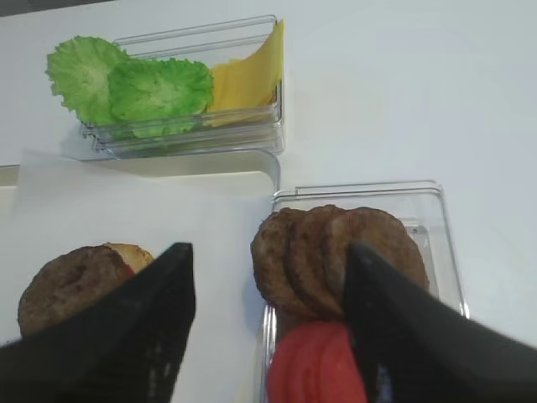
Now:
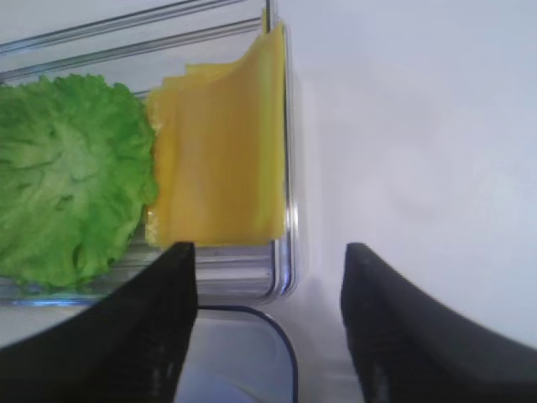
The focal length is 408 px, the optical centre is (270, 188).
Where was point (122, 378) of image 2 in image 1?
on the gripper
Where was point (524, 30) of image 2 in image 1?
[385, 57]
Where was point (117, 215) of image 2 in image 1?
[191, 110]
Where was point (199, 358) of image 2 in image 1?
[222, 190]
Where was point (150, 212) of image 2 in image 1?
[208, 109]
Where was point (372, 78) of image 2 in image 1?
[319, 74]
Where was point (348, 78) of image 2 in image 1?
[308, 74]
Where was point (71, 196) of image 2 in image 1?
[163, 106]
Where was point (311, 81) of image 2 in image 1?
[290, 75]
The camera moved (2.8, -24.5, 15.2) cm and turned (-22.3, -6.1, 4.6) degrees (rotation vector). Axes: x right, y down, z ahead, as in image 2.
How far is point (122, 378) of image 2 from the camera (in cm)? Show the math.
Same point in image 1: it moves with the camera, so can't triangulate
Estimated depth ≈ 6.6 cm
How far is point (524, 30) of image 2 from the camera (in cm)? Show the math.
Same point in image 1: (385, 57)
Lens distortion: small
With the camera's turn undone = (385, 57) rotated by (22.3, 6.1, -4.6) degrees = (449, -182)
Shift in y = -182 - 30 = -212 px
Pixels from centre = -182 - 188 = -370 px
Depth = (focal length * move down - pixels from centre * move ahead) / shift = (408 * (-24.5) - (-370) * 15.2) / (-212) = (-9996 - (-5624)) / (-212) = -4372 / (-212) = 20.6 cm
